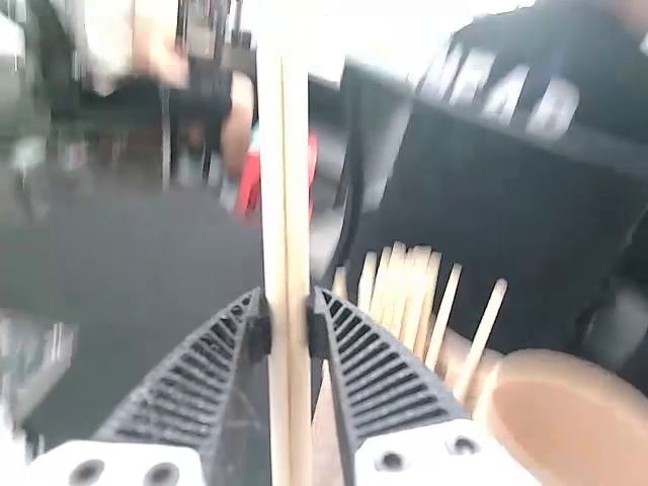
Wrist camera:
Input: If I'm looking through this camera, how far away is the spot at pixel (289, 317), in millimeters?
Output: ~134 mm.
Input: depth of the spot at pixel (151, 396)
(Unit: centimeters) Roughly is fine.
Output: ~9 cm.
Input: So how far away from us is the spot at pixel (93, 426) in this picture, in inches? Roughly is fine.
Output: ~13 in.
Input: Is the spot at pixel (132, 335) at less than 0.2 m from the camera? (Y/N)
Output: N.
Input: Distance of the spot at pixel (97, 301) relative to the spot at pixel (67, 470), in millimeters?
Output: ~405 mm.
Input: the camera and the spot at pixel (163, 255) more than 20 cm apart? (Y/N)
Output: Y.
